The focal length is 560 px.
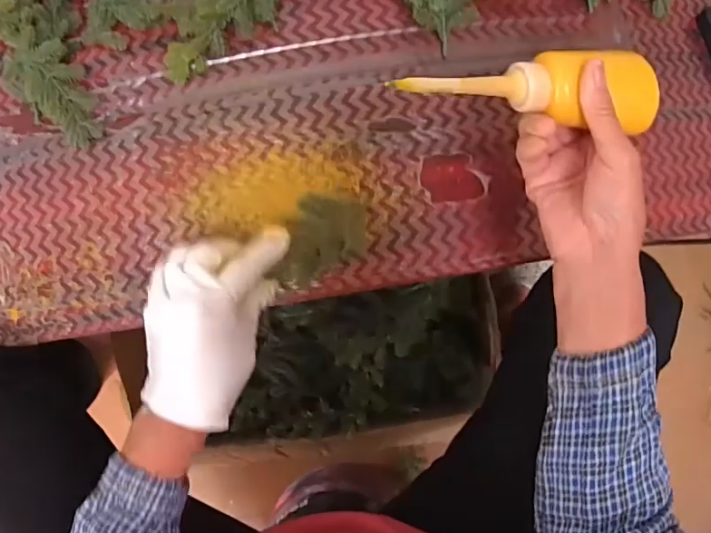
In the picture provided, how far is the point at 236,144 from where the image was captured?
437 millimetres

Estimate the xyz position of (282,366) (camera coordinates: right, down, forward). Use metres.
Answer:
(-0.083, 0.115, 0.632)

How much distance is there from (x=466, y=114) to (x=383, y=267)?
0.15 m

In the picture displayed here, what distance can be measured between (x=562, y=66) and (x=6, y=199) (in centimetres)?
45.9

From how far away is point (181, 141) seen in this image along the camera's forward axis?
0.43m

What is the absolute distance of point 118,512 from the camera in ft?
1.04

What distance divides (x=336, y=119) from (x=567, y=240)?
0.701 feet

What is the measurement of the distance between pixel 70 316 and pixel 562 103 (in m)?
0.41

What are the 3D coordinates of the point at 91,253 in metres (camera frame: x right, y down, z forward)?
(-0.220, -0.012, 0.432)

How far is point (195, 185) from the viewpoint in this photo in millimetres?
435

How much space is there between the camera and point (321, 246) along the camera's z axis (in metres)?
0.43

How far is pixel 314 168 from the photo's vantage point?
441 millimetres

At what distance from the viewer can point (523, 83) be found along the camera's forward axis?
0.994 feet

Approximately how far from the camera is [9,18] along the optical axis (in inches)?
15.70

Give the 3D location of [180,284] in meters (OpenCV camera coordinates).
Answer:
(-0.114, 0.011, 0.352)

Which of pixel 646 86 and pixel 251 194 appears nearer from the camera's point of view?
pixel 646 86

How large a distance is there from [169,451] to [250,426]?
0.973 ft

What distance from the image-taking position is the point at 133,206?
1.422 ft

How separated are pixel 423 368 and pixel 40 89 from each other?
502mm
